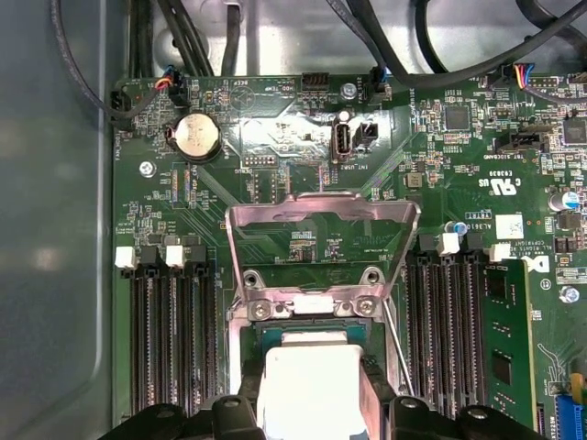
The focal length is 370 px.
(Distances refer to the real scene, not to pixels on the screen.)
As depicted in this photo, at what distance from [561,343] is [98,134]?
232 mm

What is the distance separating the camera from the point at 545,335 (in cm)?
16.8

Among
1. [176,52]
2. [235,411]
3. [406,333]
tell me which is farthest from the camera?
[176,52]

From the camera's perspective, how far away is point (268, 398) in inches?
5.75

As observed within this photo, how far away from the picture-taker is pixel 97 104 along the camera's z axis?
145mm

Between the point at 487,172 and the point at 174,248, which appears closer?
the point at 174,248

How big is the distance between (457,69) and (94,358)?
0.221 metres

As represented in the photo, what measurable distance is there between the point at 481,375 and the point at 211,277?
0.129 meters

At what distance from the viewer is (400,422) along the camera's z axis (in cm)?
9.7

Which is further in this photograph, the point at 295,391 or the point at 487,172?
the point at 487,172

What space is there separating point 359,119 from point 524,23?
0.359 ft

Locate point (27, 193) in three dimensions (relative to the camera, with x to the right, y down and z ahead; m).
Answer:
(-0.083, -0.009, 0.113)

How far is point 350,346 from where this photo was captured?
0.153 m

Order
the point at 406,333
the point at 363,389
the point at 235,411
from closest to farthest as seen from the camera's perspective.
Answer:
1. the point at 235,411
2. the point at 363,389
3. the point at 406,333

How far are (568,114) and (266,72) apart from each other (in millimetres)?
150

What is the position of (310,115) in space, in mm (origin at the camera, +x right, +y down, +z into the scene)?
(9, -51, 172)

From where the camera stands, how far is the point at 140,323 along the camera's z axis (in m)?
0.161

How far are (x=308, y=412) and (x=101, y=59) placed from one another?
17.7cm

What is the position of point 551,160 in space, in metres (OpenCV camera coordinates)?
(0.125, -0.030, 0.173)

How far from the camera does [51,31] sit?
12.8 cm

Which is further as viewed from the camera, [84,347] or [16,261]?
[84,347]

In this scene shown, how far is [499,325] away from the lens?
0.494 feet

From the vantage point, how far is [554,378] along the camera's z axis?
167mm
